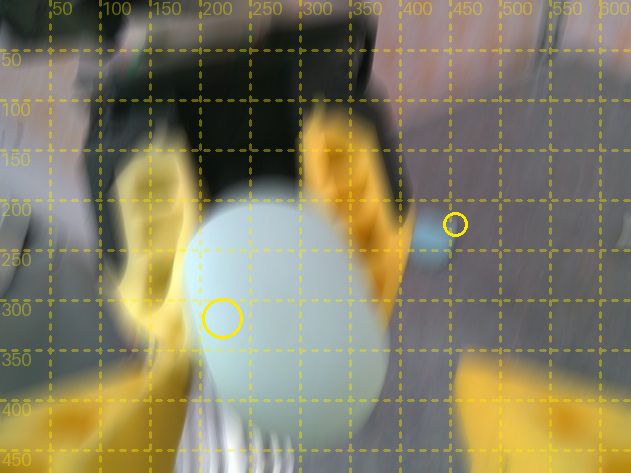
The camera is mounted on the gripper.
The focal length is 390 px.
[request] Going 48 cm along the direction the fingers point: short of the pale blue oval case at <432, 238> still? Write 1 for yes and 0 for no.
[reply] 0
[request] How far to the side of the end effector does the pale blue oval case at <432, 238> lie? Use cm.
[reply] right: 14.2
